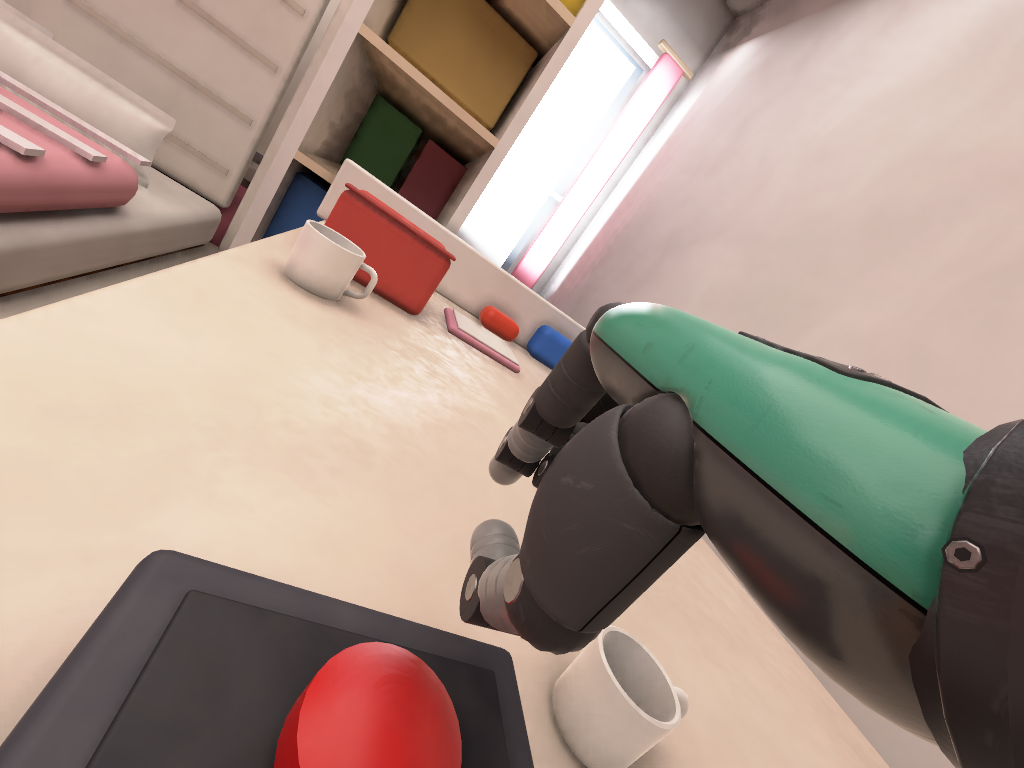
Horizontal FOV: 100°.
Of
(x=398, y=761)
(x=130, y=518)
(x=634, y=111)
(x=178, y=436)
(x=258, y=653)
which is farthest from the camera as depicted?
(x=634, y=111)

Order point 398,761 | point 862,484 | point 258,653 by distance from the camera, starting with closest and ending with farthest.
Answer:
point 862,484, point 398,761, point 258,653

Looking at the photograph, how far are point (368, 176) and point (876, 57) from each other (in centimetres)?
157.5

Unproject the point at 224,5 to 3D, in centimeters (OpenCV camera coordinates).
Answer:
(-103.1, -135.7, 154.3)

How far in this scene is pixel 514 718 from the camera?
0.656 ft

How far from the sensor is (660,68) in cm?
221.6

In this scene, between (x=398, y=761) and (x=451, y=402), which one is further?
(x=451, y=402)

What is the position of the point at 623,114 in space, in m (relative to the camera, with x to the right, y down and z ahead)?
(0.590, -1.426, 2.277)

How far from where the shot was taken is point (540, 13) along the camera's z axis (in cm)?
126.9

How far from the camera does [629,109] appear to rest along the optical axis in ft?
7.436

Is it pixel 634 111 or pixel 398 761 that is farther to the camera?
pixel 634 111

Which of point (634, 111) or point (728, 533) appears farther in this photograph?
point (634, 111)

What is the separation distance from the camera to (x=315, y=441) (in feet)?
1.254

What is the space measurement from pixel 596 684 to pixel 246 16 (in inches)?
88.43

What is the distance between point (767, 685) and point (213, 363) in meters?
0.711

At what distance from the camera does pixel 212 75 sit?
63.51 inches

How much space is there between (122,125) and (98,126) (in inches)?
2.43

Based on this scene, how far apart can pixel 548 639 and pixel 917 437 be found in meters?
0.093

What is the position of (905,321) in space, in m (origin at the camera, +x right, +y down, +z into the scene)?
(0.802, -0.127, 0.877)

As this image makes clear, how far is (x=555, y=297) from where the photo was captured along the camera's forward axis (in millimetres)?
2473

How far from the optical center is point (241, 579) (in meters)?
0.176

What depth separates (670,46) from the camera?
2.306 metres

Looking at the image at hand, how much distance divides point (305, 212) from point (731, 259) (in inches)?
54.35
